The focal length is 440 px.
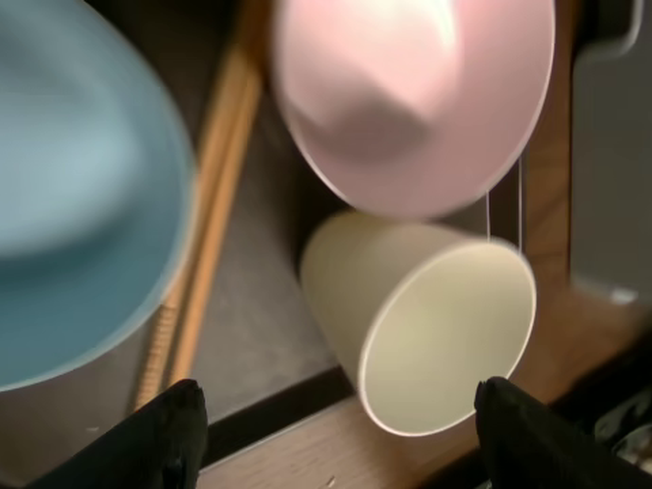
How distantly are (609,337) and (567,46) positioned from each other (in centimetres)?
24.5

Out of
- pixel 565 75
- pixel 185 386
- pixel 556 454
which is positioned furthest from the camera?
pixel 565 75

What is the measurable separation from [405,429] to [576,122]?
0.707 feet

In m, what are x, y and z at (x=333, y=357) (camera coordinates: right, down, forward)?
(0.004, 0.063, 0.244)

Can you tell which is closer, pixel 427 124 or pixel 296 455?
pixel 427 124

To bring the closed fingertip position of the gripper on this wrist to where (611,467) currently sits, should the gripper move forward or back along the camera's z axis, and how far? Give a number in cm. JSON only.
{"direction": "back", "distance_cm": 3.8}

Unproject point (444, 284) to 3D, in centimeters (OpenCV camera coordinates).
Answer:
(5.3, 1.8, 19.4)

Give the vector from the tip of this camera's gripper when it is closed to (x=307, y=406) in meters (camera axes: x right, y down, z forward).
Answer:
(-0.012, 0.057, 0.152)

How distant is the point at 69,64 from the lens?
0.15m

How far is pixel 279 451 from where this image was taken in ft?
0.82

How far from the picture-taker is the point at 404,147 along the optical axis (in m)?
0.21

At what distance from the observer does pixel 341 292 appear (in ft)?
0.54

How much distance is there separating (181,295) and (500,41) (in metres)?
0.18

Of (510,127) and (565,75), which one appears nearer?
(510,127)

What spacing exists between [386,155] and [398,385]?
10.4cm

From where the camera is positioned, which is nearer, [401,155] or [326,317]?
[326,317]

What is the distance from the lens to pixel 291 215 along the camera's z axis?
20.7 cm

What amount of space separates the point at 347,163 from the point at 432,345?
0.09 meters

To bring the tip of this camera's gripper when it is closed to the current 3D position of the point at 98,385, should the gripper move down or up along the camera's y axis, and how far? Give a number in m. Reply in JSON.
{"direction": "down", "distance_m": 0.028}

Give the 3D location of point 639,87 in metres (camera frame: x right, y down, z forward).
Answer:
(0.164, -0.082, 0.225)

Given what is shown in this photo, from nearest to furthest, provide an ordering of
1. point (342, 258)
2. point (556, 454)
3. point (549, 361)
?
point (556, 454) < point (342, 258) < point (549, 361)

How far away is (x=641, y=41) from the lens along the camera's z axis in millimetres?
216

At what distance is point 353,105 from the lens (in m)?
0.20

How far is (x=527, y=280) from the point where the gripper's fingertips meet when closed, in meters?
0.10

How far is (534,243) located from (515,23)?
155 millimetres

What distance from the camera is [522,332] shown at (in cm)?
17.7

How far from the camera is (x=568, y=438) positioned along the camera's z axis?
6.5 centimetres
